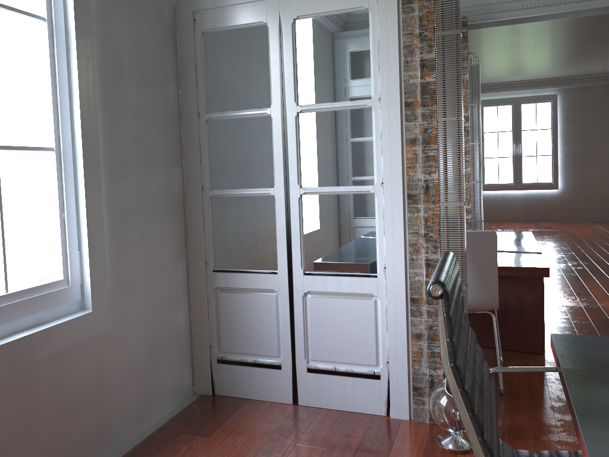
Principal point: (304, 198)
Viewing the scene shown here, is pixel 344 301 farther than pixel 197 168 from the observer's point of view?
No

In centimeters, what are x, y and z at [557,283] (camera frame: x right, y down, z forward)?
(264, 88, 549)

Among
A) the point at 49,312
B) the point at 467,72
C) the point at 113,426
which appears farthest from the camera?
the point at 467,72

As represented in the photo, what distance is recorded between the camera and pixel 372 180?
2.66 meters

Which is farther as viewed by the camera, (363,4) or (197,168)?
(197,168)

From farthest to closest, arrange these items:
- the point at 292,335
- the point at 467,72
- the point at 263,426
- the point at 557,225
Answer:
the point at 557,225 → the point at 467,72 → the point at 292,335 → the point at 263,426

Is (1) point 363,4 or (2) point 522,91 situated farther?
(2) point 522,91

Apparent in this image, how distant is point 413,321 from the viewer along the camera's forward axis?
2.60m

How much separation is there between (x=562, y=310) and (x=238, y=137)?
129 inches

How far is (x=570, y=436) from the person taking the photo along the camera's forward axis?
243 cm

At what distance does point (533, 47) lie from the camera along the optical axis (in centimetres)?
798

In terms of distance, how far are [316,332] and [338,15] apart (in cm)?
165

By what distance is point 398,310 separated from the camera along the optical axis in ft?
8.63

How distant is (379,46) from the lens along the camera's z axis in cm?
259

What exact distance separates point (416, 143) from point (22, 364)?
6.28ft

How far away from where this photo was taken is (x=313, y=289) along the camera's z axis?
9.16 feet

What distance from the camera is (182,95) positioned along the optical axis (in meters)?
2.98

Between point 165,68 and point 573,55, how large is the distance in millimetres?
7902

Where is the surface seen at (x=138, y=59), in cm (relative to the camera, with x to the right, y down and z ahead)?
(-84, -71, 267)

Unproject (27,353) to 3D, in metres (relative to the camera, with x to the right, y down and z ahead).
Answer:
(-1.06, 0.59, 2.00)

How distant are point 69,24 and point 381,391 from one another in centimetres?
229

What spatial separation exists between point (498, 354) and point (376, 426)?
32.3 inches

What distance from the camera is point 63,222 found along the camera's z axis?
2297mm
